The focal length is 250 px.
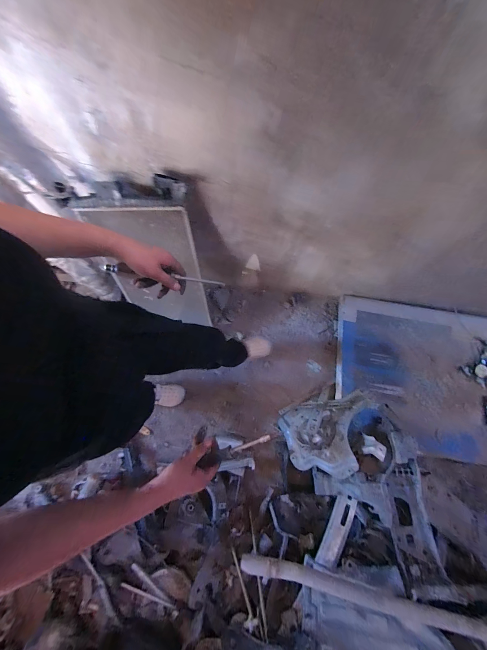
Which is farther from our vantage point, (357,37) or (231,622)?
(231,622)

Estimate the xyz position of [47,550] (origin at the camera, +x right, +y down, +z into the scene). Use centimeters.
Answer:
(-25.1, 28.8, 32.5)

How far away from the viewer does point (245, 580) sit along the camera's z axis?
3.366 ft

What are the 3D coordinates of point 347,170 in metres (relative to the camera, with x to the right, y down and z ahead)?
(0.286, -0.421, 0.698)

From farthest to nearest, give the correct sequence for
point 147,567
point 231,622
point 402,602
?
point 147,567 > point 231,622 > point 402,602

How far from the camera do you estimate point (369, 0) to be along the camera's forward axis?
1.365ft

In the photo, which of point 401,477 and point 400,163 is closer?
point 400,163

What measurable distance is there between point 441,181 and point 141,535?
1.663 meters

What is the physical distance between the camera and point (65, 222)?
38.1 cm

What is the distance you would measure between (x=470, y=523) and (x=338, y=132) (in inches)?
64.02

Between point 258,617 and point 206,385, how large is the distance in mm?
911

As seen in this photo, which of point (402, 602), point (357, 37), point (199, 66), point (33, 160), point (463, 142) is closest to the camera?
point (357, 37)

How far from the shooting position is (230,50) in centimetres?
49.5

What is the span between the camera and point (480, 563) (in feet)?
3.381

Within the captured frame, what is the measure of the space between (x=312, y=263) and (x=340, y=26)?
0.787 m

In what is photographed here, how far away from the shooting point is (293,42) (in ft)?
1.570

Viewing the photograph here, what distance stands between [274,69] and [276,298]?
105.8 centimetres

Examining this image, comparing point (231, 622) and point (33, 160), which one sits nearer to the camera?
point (33, 160)

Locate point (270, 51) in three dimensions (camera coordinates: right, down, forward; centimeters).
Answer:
(5.2, -52.8, 49.3)

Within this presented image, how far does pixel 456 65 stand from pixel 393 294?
104.9 cm

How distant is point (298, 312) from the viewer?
149.8 centimetres

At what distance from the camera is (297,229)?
3.169ft

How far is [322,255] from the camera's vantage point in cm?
111.9
